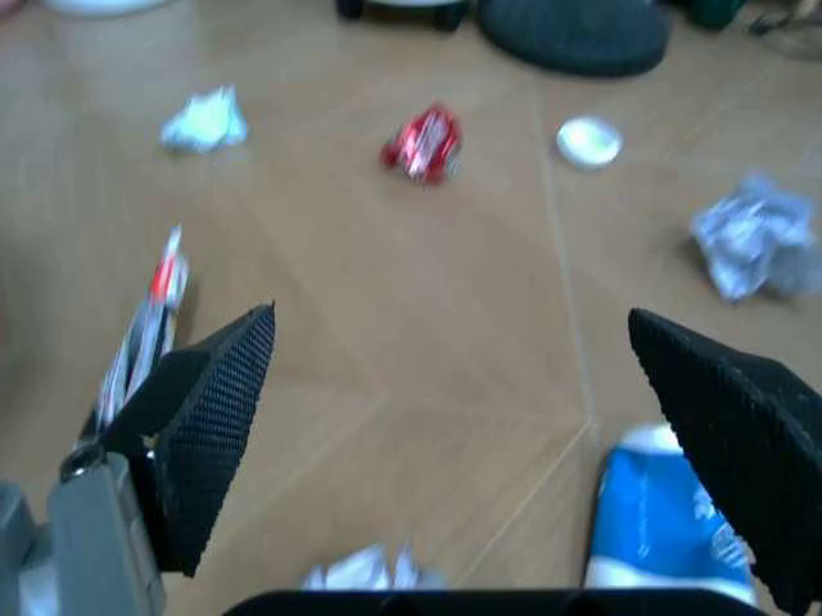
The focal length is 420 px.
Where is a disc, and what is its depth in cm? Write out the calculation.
Pixel: (587, 140)
Endpoints: (563, 123), (612, 160)
Size in the image = √((612 − 563)² + (160 − 123)²) = 61 px
True size ≈ 9.4 cm
Depth = focal length × true size ÷ size in the image = 420 × 9.4 ÷ 61 = 64.7 cm
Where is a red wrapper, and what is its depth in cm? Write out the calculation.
Pixel: (425, 140)
Endpoints: (402, 130), (454, 155)
Size in the image = √((454 − 402)² + (155 − 130)²) = 58 px
True size ≈ 8.0 cm
Depth = focal length × true size ÷ size in the image = 420 × 8.0 ÷ 58 = 57.9 cm
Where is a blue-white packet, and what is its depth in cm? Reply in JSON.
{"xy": [662, 521], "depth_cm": 31.3}
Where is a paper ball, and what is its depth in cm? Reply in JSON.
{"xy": [752, 236], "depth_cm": 46.1}
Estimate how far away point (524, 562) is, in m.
0.335
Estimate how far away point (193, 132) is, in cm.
63.8
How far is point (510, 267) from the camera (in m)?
0.519
